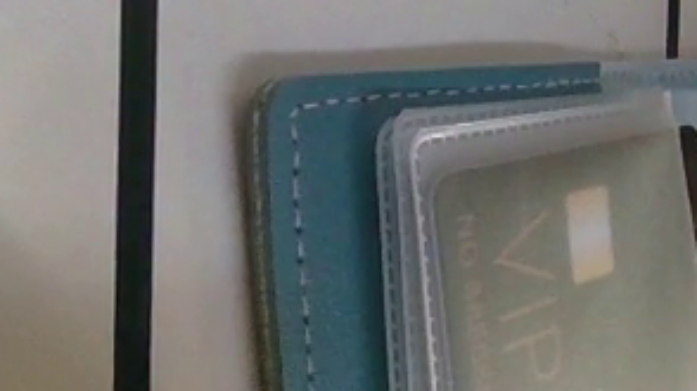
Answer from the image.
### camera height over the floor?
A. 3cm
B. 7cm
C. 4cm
B

